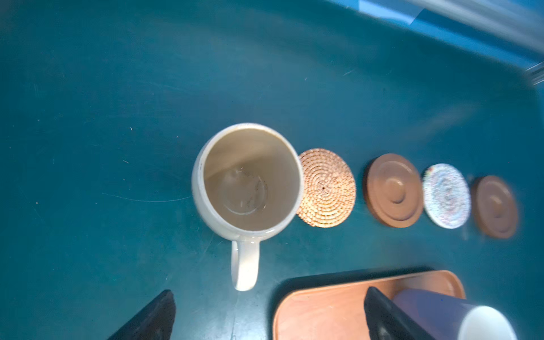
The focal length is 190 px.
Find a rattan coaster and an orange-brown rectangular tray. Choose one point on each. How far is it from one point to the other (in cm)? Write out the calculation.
Rattan coaster: at (327, 203), depth ≈ 26.5 cm
Orange-brown rectangular tray: at (323, 312), depth ≈ 24.1 cm
Difference across the image ≈ 12.6 cm
Depth difference = 26.5 - 24.1 = 2.4 cm
Distance = √(difference across the image² + depth difference²) = √(12.6² + 2.4²) = 12.8 cm
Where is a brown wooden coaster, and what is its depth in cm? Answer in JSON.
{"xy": [391, 182], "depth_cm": 29.8}
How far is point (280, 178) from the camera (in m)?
0.192
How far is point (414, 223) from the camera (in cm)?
30.6
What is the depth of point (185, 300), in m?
0.205
